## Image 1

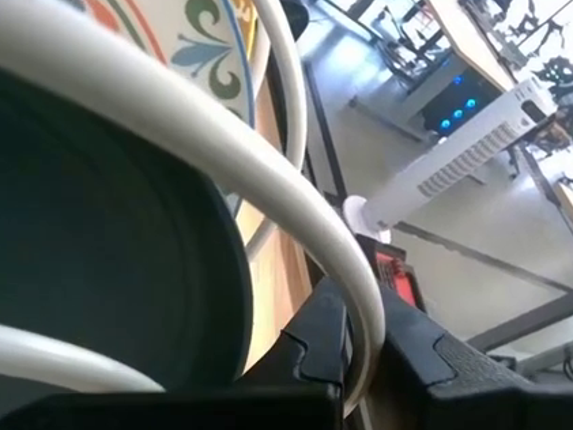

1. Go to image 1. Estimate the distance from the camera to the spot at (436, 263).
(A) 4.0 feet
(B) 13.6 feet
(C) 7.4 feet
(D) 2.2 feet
(C)
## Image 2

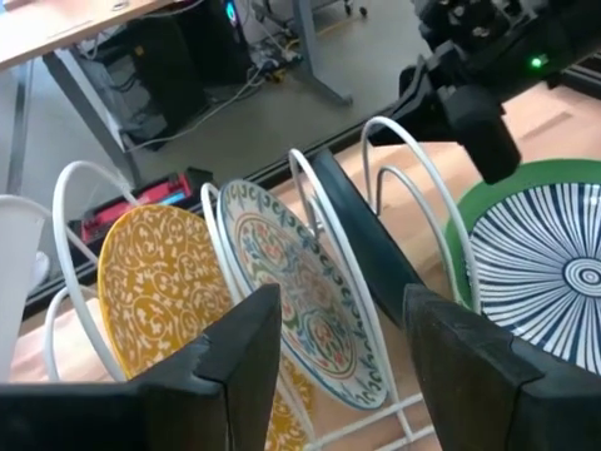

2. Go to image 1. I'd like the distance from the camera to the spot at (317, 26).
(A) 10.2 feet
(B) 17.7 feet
(A)
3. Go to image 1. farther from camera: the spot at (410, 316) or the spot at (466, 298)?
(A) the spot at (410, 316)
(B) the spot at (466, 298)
(B)
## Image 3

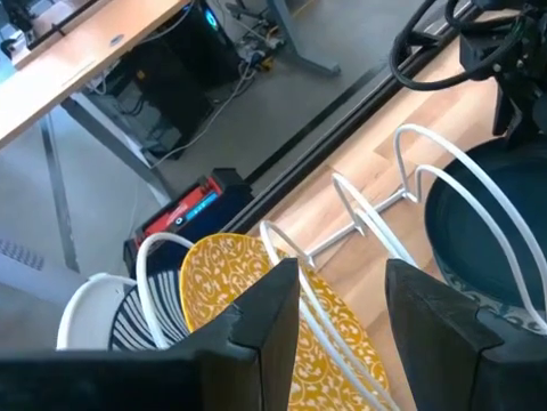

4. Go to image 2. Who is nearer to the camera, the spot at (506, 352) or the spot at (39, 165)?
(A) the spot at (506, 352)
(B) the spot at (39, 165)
(A)
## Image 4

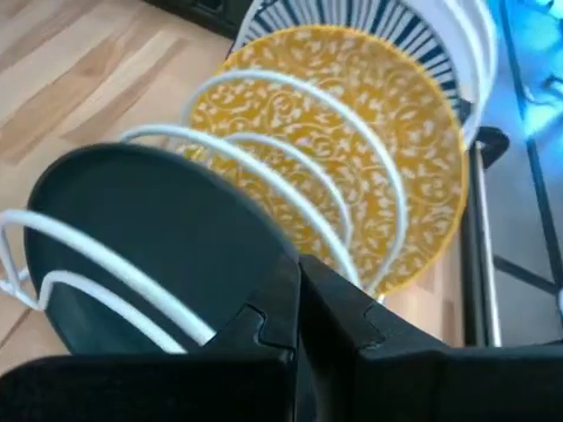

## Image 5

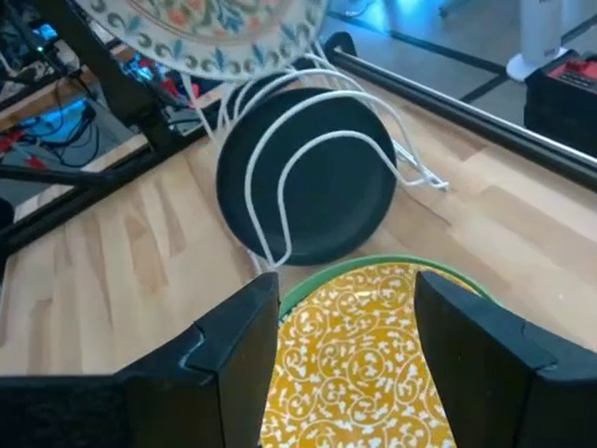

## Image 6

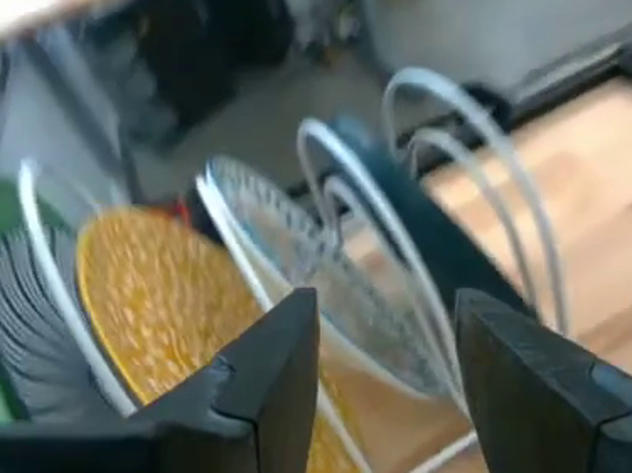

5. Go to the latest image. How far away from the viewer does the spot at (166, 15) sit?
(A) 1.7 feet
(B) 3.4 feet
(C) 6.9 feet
(C)
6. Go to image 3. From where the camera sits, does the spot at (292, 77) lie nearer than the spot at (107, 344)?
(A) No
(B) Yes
(A)
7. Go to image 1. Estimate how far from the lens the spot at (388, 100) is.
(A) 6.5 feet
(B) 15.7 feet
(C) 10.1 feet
(C)
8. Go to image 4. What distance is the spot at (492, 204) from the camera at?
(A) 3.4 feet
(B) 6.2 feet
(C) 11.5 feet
(B)
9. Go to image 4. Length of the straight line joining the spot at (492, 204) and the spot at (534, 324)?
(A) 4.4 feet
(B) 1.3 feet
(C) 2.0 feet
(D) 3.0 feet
(C)
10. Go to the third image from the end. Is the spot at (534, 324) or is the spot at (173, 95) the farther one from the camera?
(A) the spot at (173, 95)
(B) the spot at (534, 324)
(B)
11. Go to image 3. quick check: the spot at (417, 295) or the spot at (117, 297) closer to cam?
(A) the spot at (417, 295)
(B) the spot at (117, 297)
(A)
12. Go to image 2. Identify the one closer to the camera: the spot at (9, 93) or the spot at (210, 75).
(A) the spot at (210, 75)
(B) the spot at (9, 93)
(A)
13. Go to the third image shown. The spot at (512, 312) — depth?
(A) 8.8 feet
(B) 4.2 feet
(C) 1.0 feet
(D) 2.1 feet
(C)
